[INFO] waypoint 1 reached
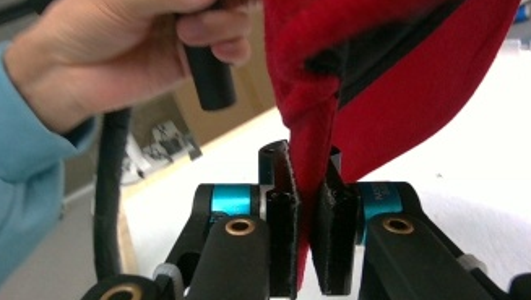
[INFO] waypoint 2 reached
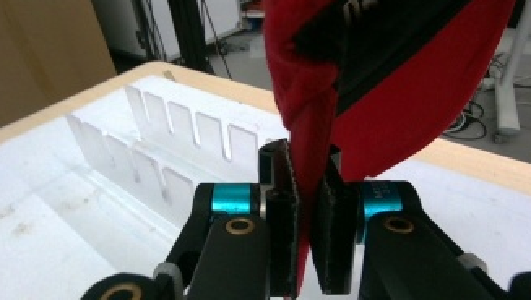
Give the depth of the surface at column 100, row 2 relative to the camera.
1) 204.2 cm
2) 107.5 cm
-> 1
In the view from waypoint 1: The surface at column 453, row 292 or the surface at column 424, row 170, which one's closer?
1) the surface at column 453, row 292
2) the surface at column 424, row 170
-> 1
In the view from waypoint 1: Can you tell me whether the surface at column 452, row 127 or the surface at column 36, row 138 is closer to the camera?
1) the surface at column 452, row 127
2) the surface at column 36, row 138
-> 2
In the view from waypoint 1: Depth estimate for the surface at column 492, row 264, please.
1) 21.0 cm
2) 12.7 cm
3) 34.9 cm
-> 1
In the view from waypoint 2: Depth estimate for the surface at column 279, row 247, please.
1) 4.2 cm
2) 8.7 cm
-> 2
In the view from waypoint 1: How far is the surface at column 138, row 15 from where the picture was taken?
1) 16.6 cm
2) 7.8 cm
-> 1
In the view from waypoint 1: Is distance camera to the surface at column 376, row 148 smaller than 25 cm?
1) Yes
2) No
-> 1
